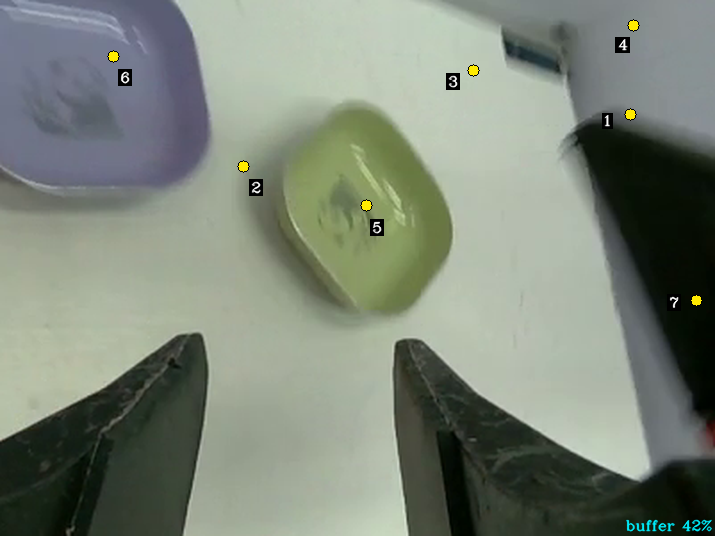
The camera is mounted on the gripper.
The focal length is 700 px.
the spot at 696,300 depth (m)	0.206
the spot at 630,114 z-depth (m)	0.824
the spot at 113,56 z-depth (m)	0.428
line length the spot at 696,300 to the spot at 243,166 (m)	0.336
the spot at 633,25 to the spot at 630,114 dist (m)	0.103
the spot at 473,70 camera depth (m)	0.694
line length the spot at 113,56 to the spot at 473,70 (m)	0.380
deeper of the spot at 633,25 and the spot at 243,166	spot at 633,25
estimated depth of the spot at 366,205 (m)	0.548
